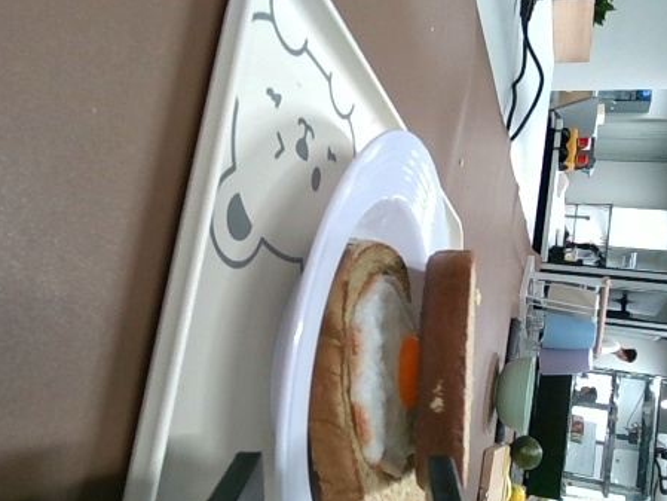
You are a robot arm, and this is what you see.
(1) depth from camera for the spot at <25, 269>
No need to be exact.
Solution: 14 cm
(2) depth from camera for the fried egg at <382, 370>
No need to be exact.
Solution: 24 cm
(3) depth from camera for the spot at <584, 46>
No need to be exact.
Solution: 149 cm
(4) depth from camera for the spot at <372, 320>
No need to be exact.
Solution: 24 cm
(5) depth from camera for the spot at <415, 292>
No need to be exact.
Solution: 28 cm
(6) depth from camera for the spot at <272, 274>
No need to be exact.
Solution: 23 cm
